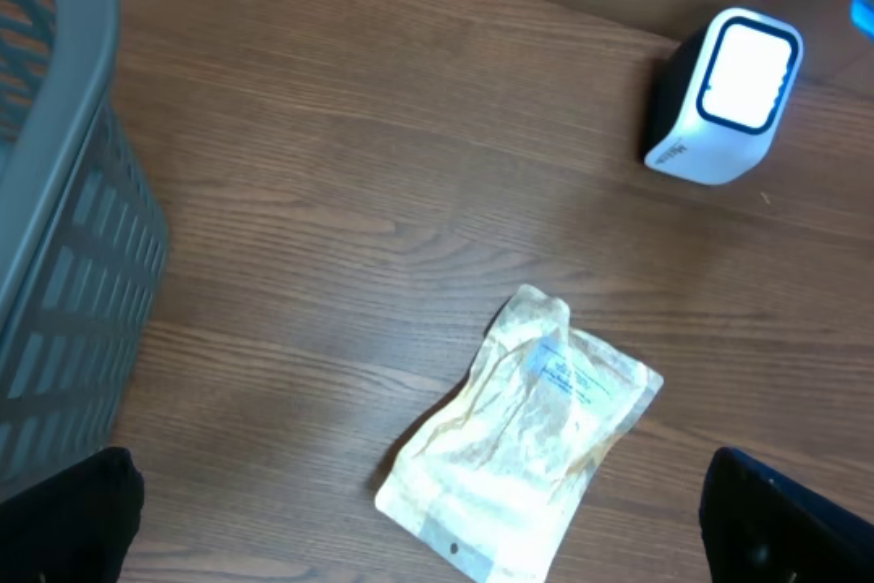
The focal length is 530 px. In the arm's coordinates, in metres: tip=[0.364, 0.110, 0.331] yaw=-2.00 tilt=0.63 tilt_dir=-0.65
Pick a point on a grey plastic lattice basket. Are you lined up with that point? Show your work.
Grey plastic lattice basket: pixel (23, 234)
Going straight down, the gripper lands at: (326, 399)
Error right in the picture ~ -0.104 m
Error up in the picture ~ 0.060 m
Picture right, in the arm's axes = (cos(yaw), sin(yaw)) = (cos(-2.00), sin(-2.00)) = (-0.416, -0.909)
Picture up, in the arm's axes = (-sin(yaw), cos(yaw)) = (0.909, -0.416)
Move = error right * picture right + error up * picture up = -0.104 * (-0.416, -0.909) + 0.060 * (0.909, -0.416) = (0.098, 0.070) m
New position = tip + move = (0.364, 0.110) + (0.098, 0.070) = (0.462, 0.180) m
Length of the move = sqrt(0.098**2 + 0.070**2) = 0.120 m
Lined up (within 0.02 m)? 0.120 >= 0.02, so no
